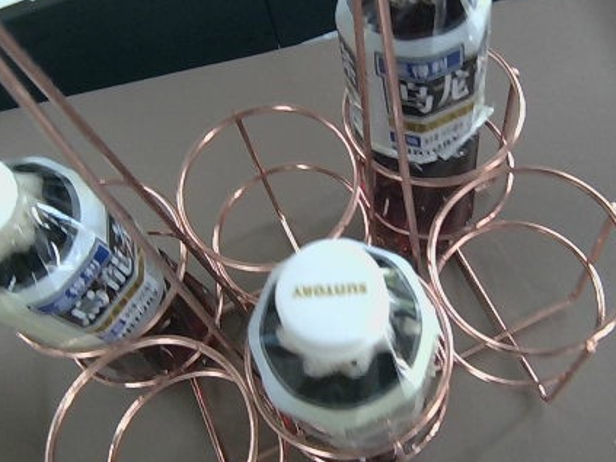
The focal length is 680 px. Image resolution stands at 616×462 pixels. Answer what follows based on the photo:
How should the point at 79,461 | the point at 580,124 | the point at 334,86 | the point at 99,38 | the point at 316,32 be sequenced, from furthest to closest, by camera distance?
the point at 316,32, the point at 99,38, the point at 334,86, the point at 580,124, the point at 79,461

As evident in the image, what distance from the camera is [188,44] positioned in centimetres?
55.6

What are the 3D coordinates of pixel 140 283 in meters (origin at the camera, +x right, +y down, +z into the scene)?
(-0.068, 0.022, 0.284)

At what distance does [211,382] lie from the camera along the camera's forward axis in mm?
401

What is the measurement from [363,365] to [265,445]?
0.185 meters

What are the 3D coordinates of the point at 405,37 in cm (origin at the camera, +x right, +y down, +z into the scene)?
(3.8, -7.6, 26.5)

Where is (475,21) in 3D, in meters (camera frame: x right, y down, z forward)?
(0.067, -0.084, 0.269)

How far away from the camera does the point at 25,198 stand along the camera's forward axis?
0.798 feet

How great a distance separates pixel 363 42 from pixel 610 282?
22.9 centimetres

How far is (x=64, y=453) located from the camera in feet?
1.303

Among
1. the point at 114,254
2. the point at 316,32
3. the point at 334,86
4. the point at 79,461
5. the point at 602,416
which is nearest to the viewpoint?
the point at 114,254

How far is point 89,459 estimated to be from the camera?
1.289 feet

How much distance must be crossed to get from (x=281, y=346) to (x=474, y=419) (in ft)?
0.622

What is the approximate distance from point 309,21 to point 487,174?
29.2cm

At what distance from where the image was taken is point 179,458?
0.385 metres

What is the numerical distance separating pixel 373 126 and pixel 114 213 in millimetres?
120

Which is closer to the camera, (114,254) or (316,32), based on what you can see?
(114,254)

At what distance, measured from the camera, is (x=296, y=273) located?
217 mm

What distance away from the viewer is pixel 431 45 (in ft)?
0.873

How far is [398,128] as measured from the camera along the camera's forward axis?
0.821 ft

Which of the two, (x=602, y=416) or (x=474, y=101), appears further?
(x=602, y=416)

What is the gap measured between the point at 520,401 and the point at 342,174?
18.4 cm

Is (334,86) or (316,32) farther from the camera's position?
(316,32)
